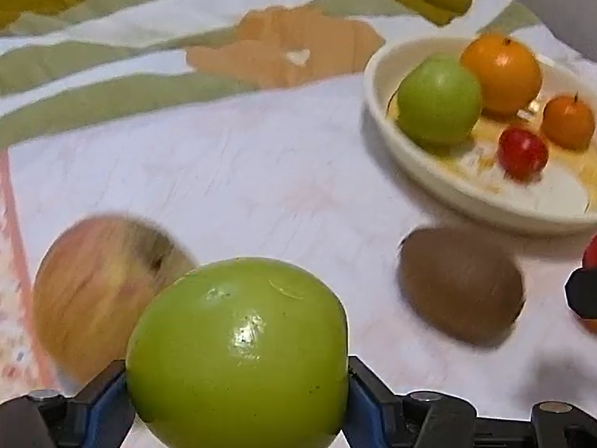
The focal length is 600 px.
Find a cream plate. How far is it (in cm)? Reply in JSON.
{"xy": [584, 190], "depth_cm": 34.1}
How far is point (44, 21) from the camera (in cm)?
78.9
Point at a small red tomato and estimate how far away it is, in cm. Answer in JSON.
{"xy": [522, 154], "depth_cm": 33.2}
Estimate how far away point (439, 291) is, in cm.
26.0
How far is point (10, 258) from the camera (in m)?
0.293
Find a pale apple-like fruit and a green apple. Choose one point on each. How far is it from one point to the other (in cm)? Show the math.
Pale apple-like fruit: pixel (108, 264), depth ≈ 20.3 cm
Green apple: pixel (240, 351), depth ≈ 12.1 cm
Difference across the image ≈ 4.8 cm
Depth difference = 20.3 - 12.1 = 8.2 cm
Straight-line distance = √(difference across the image² + depth difference²) = √(4.8² + 8.2²) = 9.5 cm
